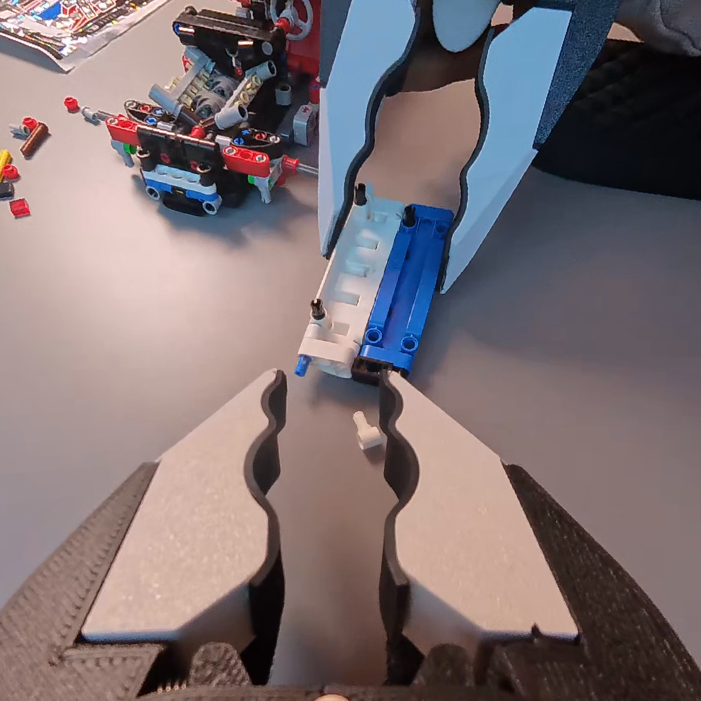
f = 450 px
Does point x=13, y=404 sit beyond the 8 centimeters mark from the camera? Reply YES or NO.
YES
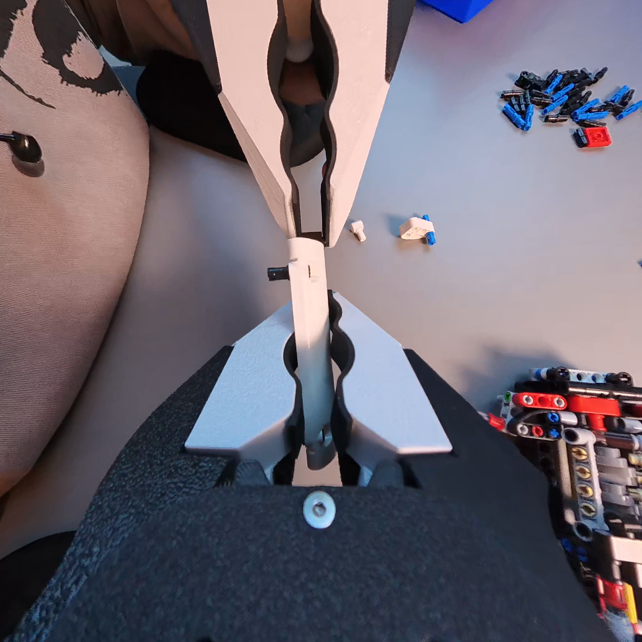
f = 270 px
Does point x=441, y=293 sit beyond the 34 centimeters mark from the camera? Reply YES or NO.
NO
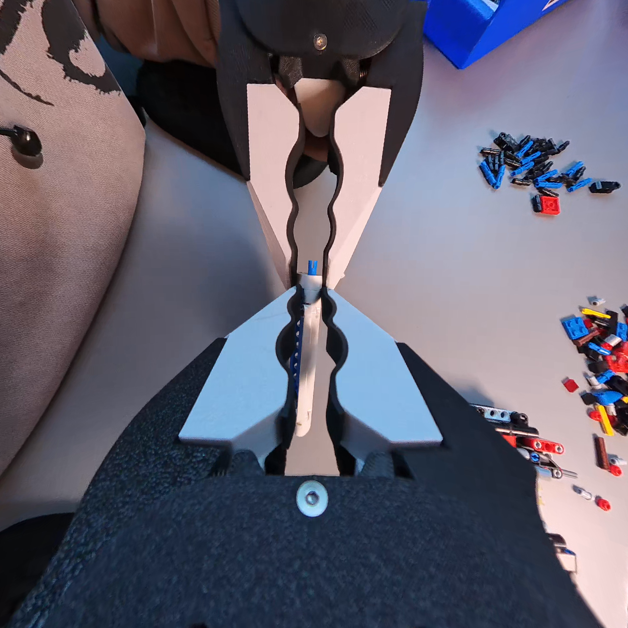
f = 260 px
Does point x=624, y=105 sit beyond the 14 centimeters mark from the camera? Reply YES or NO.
YES
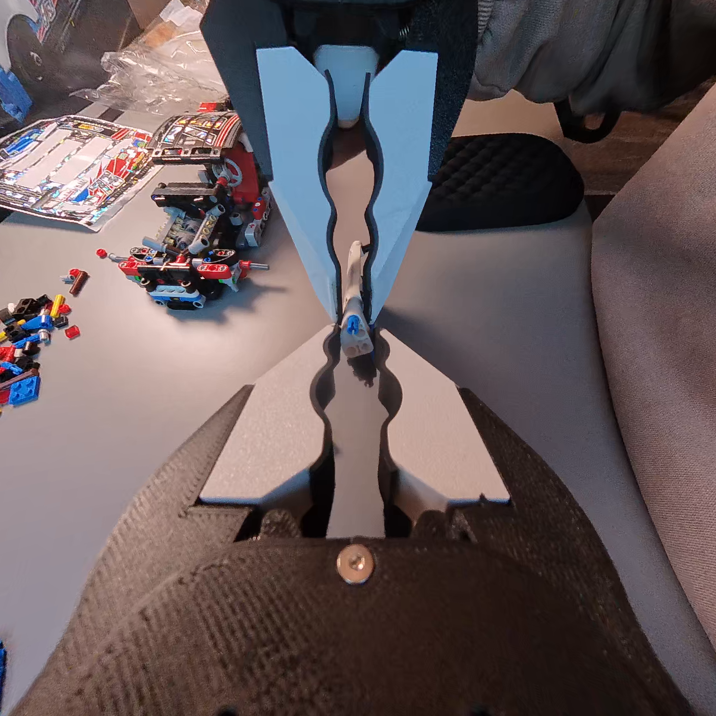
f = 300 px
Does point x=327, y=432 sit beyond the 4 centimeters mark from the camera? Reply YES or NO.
YES
